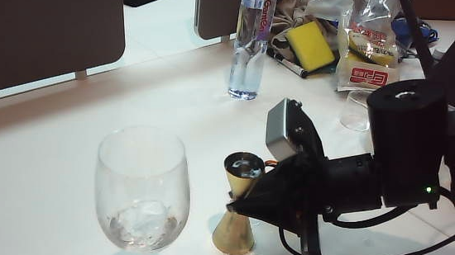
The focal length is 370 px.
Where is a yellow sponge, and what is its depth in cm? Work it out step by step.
Position in the image: (308, 44)
Opposite edges: (300, 26), (320, 67)
Size in the image = sqrt((320 - 300)^2 + (67 - 26)^2) = 46 px
Actual size: about 10.2 cm
Depth = focal length * actual size / size in the image = 370 * 10.2 / 46 = 82.0 cm
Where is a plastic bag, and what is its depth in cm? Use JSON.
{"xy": [367, 66], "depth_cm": 75.2}
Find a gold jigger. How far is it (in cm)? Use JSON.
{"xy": [233, 239], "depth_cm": 44.9}
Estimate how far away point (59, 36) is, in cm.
68.0
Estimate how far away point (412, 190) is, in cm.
34.2
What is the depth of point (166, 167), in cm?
30.8
